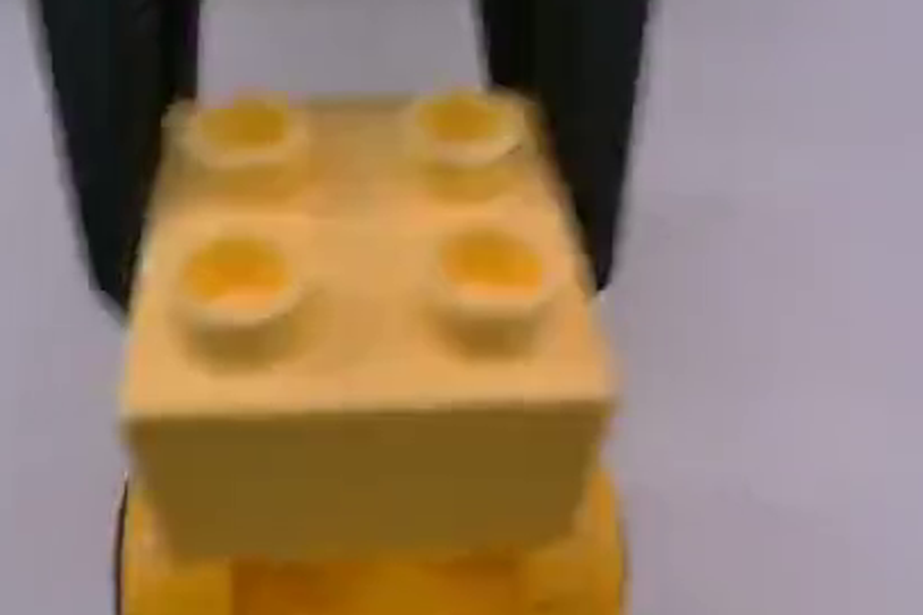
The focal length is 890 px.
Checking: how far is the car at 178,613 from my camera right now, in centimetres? approx. 8.5 cm
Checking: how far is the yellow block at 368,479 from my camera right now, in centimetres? approx. 6.2 cm
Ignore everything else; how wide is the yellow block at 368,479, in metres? approx. 0.033 m
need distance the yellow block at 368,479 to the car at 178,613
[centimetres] approx. 3.3 cm
